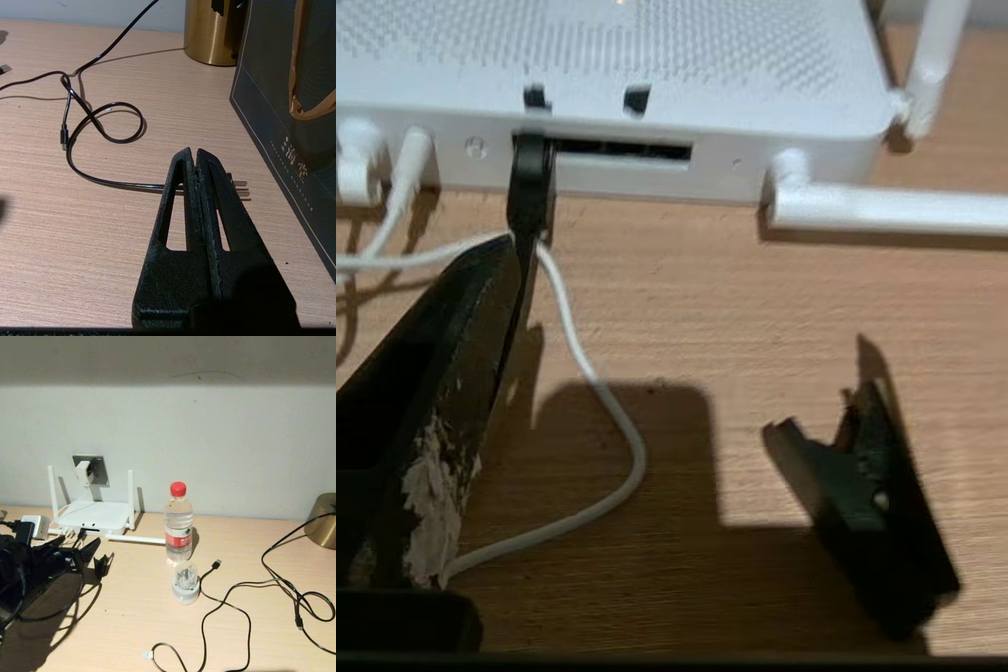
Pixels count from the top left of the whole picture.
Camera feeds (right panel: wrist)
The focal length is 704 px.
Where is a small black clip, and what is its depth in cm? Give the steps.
Pixel: (861, 511)
Edge pixels: (836, 433), (930, 616)
Size in the image = sqrt((930 - 836)^2 + (616 - 433)^2) = 206 px
Real size ≈ 5.2 cm
Depth = focal length * real size / size in the image = 704 * 5.2 / 206 = 17.8 cm
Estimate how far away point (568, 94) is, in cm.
21.2
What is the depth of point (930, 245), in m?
0.243
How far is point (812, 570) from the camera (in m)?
0.174
